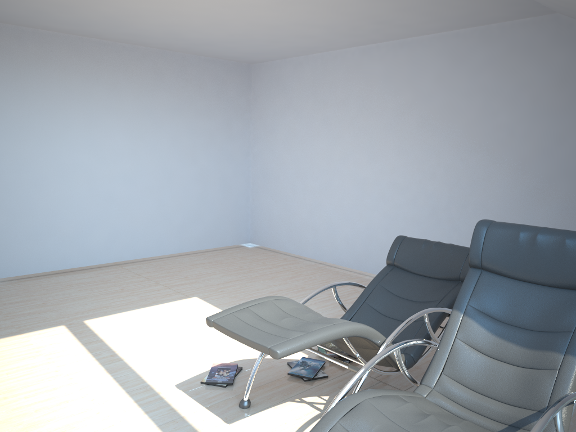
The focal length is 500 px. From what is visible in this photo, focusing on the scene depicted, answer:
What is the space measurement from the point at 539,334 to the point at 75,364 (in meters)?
3.14

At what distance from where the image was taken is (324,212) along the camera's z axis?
7028 mm

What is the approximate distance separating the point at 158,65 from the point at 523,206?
496 centimetres

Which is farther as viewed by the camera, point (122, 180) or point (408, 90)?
point (122, 180)

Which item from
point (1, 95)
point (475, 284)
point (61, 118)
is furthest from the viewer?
point (61, 118)

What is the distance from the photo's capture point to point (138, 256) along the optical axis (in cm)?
701

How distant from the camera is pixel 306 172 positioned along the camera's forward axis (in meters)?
7.23

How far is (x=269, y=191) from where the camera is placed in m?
7.88

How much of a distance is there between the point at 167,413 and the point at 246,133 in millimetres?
5580

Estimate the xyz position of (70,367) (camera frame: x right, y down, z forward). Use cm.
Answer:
(-160, 112, 367)

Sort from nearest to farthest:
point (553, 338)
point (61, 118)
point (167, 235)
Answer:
point (553, 338), point (61, 118), point (167, 235)

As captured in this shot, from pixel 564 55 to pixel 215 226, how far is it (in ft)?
17.0

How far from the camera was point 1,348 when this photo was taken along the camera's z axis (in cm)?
398

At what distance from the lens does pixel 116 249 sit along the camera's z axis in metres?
6.77

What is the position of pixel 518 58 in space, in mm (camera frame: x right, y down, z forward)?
(2279, -1557, 4924)

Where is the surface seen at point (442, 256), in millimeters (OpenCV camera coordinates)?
(1149, 298, 3699)

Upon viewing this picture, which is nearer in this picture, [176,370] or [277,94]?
[176,370]

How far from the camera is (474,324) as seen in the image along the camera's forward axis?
8.73 feet

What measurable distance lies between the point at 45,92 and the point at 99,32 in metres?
0.96

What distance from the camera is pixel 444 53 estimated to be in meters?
5.51

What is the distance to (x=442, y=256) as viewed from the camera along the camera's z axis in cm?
370

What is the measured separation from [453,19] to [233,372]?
3.94m

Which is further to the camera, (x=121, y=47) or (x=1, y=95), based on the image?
(x=121, y=47)
